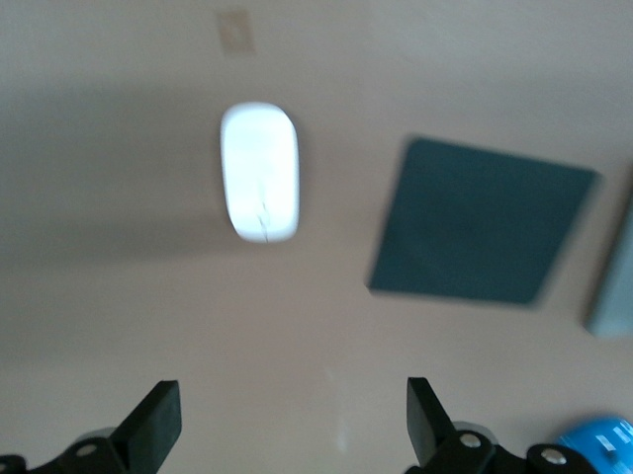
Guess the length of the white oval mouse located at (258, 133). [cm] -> Estimated 12.3cm.
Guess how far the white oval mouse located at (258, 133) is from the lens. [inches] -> Roughly 12.1in from the viewpoint.
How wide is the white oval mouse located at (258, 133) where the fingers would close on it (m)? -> Looks like 0.062m.
